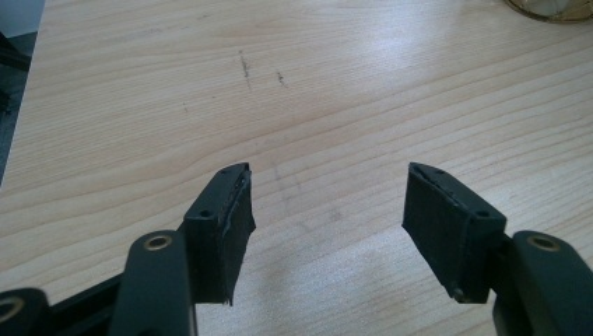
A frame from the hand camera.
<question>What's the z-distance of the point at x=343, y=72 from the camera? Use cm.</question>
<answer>The depth is 19.7cm.</answer>
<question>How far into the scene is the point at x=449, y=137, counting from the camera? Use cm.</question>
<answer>Maybe 16.5cm.</answer>
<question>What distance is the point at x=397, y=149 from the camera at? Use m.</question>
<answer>The point at x=397, y=149 sits about 0.163m away.</answer>
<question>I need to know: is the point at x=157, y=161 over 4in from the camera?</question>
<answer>yes</answer>
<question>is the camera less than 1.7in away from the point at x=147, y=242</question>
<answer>no</answer>
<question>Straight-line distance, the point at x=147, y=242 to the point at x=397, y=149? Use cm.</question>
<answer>Best guess: 13.4cm.</answer>
